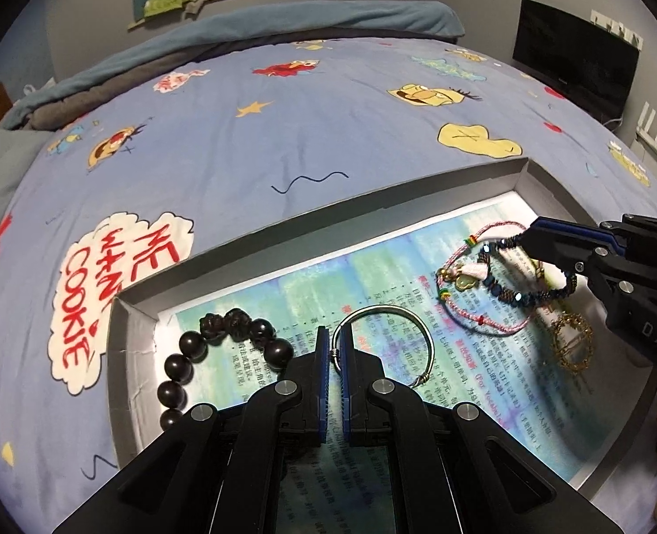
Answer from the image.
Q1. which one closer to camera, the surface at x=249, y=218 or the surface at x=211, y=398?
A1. The surface at x=211, y=398

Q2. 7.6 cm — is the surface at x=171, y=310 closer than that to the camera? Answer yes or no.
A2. No

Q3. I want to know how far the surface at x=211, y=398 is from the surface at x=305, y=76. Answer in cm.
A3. 46 cm

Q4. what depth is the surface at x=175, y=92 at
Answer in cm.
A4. 40 cm

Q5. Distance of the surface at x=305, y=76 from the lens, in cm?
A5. 37 cm

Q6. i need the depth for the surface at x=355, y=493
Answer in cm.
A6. 9 cm

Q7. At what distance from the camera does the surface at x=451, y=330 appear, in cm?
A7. 13 cm

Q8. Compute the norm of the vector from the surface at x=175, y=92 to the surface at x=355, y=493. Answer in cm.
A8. 63 cm

